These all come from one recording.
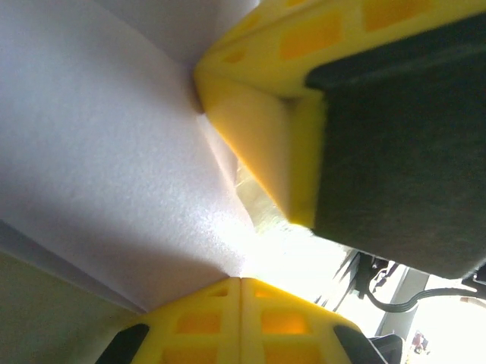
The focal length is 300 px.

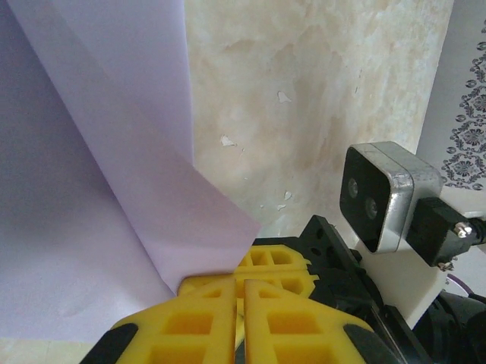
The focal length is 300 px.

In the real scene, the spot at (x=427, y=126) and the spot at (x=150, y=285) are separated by 0.610 m, point to point.
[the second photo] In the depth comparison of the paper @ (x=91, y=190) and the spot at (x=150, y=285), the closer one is the paper @ (x=91, y=190).
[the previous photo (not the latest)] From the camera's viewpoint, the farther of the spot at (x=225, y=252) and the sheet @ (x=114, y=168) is the spot at (x=225, y=252).
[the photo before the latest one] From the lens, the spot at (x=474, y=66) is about 0.027 m away.
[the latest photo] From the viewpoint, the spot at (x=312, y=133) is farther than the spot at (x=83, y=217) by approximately 0.114 m.
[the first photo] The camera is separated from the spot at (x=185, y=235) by 0.080 m.
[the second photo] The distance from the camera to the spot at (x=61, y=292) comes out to 0.111 m.
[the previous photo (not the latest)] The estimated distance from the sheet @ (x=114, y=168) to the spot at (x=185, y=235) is 0.029 m.
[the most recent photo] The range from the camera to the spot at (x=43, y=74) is 0.089 m.
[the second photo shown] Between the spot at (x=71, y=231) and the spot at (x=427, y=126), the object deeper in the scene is the spot at (x=427, y=126).
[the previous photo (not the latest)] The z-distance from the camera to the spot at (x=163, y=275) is 0.078 m.
